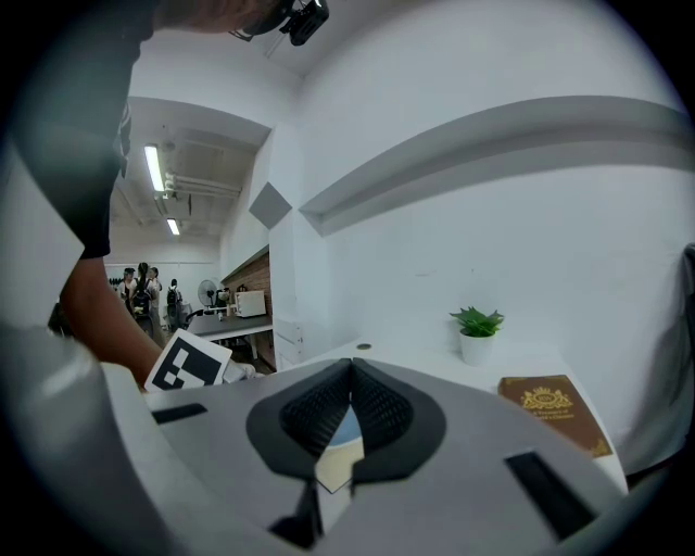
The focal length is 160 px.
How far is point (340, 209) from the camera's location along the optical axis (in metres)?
0.861

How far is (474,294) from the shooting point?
0.458 m

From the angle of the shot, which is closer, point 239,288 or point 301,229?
point 301,229

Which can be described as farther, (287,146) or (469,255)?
(287,146)

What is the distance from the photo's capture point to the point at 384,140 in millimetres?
474

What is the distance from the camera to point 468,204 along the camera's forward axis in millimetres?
451

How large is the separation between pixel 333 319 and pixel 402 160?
0.846 meters

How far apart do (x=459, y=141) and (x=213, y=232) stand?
19.331 ft

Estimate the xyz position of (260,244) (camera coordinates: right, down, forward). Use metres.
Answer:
(-0.876, -0.319, 1.462)

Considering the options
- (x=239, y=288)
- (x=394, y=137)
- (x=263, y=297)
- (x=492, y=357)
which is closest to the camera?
(x=492, y=357)

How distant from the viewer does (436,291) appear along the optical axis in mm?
547

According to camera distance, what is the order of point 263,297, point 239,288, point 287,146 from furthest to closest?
point 239,288 > point 263,297 > point 287,146

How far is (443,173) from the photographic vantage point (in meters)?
0.492

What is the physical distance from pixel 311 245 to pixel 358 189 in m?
0.408

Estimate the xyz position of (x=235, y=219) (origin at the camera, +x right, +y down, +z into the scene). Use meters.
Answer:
(-2.136, -1.073, 2.585)

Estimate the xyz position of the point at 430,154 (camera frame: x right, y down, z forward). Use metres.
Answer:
(0.297, -0.453, 0.484)

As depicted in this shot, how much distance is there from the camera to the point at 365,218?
0.750 metres

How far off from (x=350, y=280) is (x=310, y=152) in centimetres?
77.9

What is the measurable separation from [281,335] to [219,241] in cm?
532.4

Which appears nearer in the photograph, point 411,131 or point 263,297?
point 411,131

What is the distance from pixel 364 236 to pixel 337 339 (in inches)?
23.32

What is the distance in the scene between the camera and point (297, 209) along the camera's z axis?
0.874 meters

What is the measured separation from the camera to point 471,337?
1.246ft
